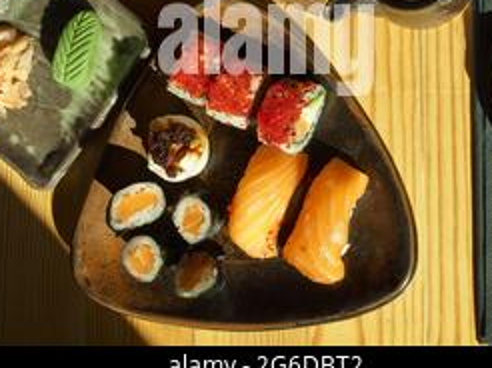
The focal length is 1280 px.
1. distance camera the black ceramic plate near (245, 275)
83.2 cm or so.
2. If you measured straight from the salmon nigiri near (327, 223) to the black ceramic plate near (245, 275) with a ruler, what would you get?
Around 7.2 cm, point to point.
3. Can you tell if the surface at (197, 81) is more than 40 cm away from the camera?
Yes
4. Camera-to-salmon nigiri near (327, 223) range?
Estimated at 80.0 cm.
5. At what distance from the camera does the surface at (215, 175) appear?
Roughly 84.0 cm.
